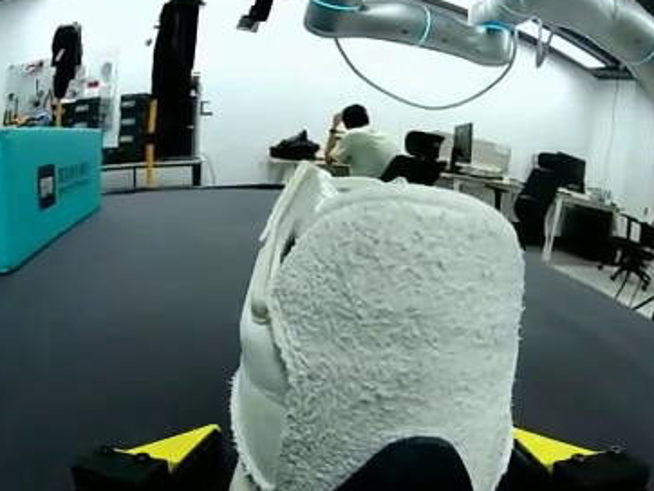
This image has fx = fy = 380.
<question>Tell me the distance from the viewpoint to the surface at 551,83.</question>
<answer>It's roughly 373 cm from the lens.</answer>
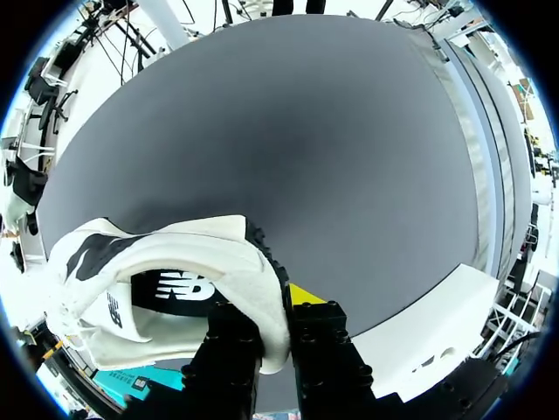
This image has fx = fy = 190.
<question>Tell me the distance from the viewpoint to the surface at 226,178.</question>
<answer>It's roughly 25 cm from the lens.</answer>
